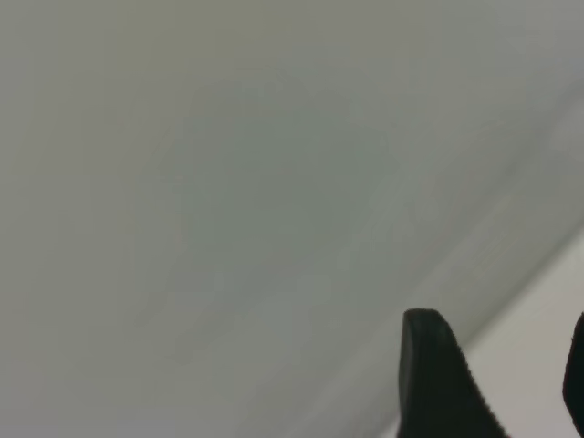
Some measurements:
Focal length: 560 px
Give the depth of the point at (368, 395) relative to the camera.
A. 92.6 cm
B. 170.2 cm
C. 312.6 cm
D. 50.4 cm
D. 50.4 cm

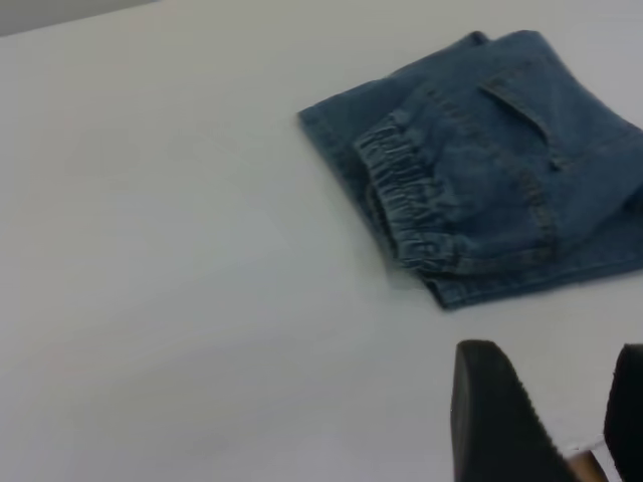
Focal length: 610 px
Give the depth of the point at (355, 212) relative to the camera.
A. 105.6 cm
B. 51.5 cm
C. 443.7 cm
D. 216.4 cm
B. 51.5 cm

